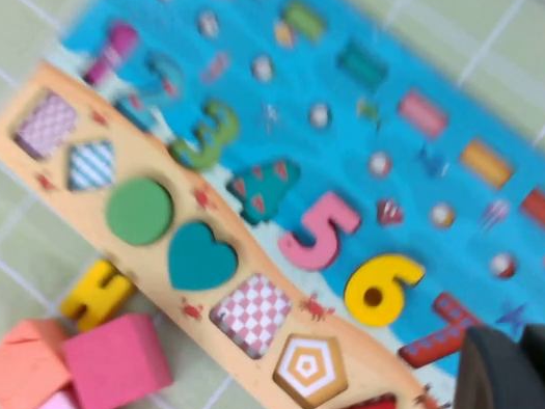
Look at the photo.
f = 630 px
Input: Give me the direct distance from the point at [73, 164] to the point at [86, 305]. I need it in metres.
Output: 0.080 m
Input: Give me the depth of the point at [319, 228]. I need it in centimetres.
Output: 33.5 cm
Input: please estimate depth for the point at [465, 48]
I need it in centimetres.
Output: 35.1 cm
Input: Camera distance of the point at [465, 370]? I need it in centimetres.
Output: 11.2 cm
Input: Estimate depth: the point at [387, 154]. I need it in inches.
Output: 13.5 in
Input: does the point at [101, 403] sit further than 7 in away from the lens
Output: Yep
